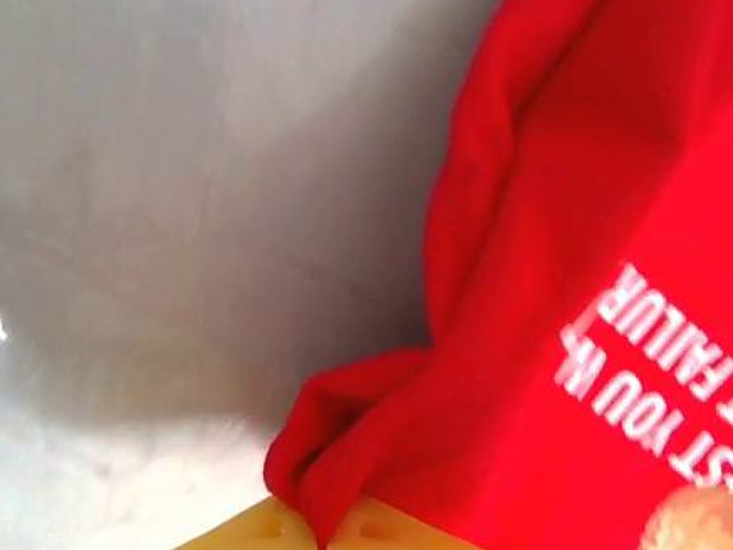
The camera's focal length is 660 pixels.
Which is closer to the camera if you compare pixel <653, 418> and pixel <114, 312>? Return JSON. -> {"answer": "pixel <114, 312>"}
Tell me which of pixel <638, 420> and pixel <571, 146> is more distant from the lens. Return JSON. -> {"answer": "pixel <638, 420>"}
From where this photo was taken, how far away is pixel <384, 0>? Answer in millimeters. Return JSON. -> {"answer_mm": 75}
